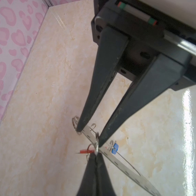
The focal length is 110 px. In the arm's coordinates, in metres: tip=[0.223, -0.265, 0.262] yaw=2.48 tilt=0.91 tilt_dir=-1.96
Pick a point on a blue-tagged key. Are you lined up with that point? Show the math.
Blue-tagged key: at (114, 149)
Where the gripper would land, going straight down: (124, 148)
Gap right in the picture ≈ -0.027 m
Gap up in the picture ≈ -0.001 m
Picture right, in the arm's axes = (cos(yaw), sin(yaw)) = (cos(2.48), sin(2.48)) = (-0.789, 0.614)
Picture up, in the arm's axes = (-sin(yaw), cos(yaw)) = (-0.614, -0.789)
Move = gap right · picture right + gap up · picture up = -0.027 · (-0.789, 0.614) + (-0.001) · (-0.614, -0.789) = (0.022, -0.016) m
Target = tip + move = (0.223, -0.265) + (0.022, -0.016) = (0.245, -0.281) m
Length of the move = √(0.022² + (-0.016)²) = 0.027 m
Lined up (within 0.02 m)? 0.027 ≥ 0.02, so no
